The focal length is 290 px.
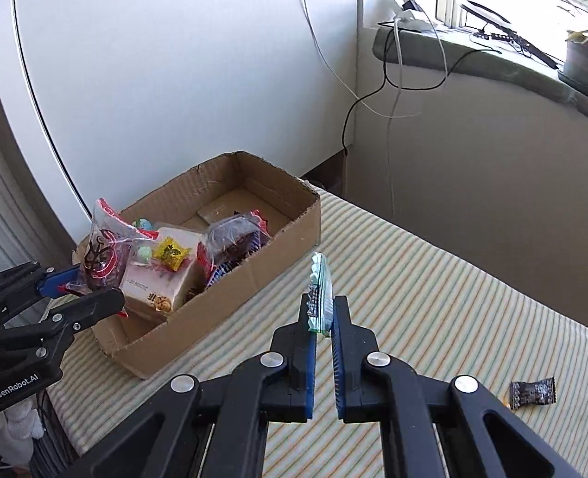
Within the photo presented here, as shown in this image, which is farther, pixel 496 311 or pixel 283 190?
pixel 283 190

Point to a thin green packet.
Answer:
(319, 281)

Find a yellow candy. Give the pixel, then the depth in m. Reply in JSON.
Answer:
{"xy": [172, 254], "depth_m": 0.265}

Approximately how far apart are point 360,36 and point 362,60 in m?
0.060

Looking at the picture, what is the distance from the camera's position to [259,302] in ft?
0.928

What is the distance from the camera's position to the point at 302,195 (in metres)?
0.314

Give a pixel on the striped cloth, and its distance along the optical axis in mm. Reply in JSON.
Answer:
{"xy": [457, 309], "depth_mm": 250}

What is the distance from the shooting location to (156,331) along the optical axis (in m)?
0.198

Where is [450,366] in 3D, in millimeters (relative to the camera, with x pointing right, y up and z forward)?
(139, -118, 213)

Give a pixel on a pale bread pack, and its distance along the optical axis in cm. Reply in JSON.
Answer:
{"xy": [155, 286], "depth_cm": 24.7}

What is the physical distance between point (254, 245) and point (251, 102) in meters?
0.290

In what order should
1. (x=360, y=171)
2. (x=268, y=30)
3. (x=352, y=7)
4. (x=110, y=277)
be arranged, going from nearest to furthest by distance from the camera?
(x=110, y=277), (x=268, y=30), (x=352, y=7), (x=360, y=171)

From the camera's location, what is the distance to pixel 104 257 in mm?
155

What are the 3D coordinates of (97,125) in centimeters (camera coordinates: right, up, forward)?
(-25.3, 13.9, 27.8)

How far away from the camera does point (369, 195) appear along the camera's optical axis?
0.772 m

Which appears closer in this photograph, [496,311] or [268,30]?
[496,311]

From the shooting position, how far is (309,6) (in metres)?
0.396

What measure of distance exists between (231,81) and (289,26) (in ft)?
0.498

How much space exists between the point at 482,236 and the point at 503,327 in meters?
0.416

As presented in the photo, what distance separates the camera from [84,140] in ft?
0.894

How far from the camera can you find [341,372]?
7.6 centimetres

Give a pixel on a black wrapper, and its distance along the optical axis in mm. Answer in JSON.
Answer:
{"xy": [532, 393], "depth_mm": 164}
